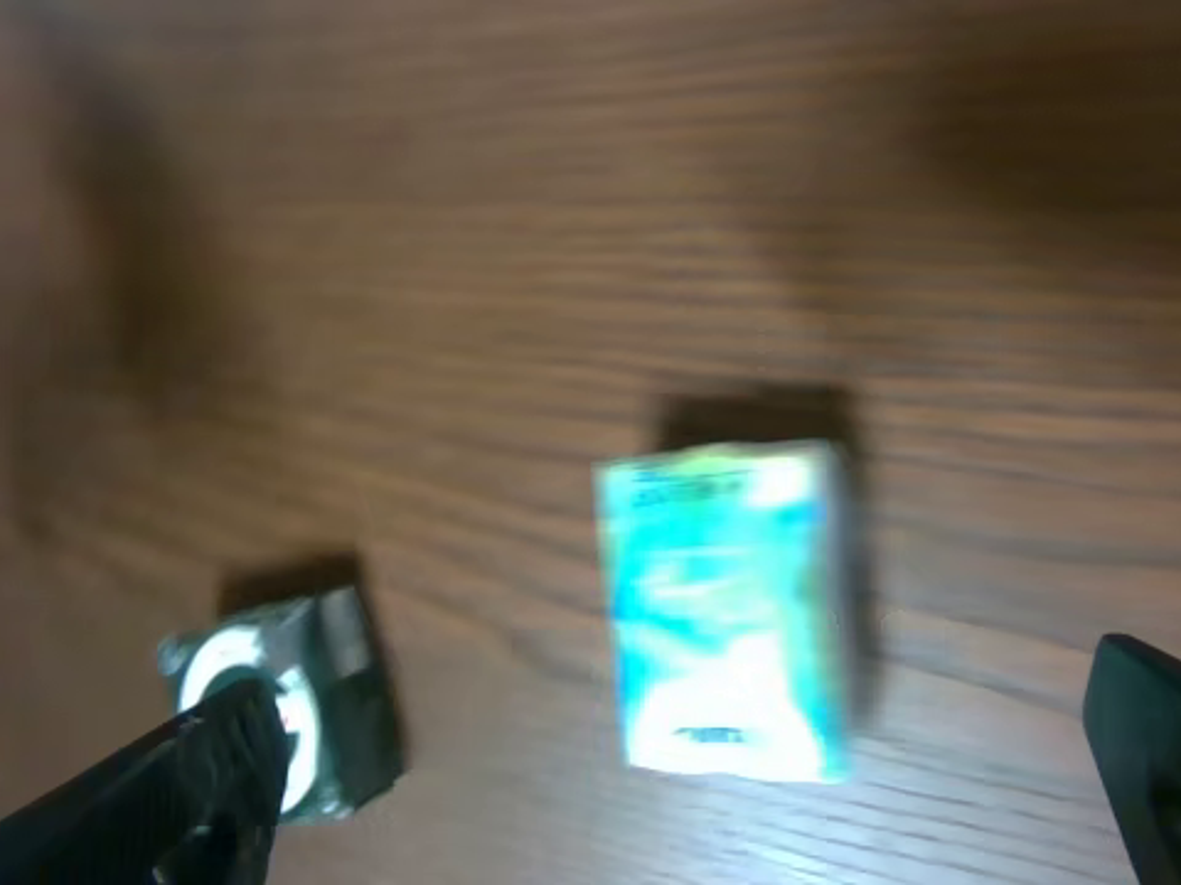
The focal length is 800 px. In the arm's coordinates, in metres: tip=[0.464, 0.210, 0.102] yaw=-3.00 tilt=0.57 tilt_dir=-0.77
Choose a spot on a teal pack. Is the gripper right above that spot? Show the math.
Teal pack: at (724, 610)
Where the gripper would land: (797, 611)
Offset right in the picture ≈ -0.015 m
Offset up in the picture ≈ -0.001 m
Picture right, in the arm's axes = (cos(yaw), sin(yaw)) = (cos(-3.00), sin(-3.00)) = (-0.990, -0.141)
Picture up, in the arm's axes = (-sin(yaw), cos(yaw)) = (0.141, -0.990)
Move = offset right × picture right + offset up × picture up = -0.015 × (-0.990, -0.141) + (-0.001) × (0.141, -0.990) = (0.015, 0.003) m
Target = tip + move = (0.464, 0.210) + (0.015, 0.003) = (0.479, 0.213) m
Distance to move = √(0.015² + 0.003²) = 0.015 m
Lined up (within 0.02 m)? 0.015 < 0.02, so yes
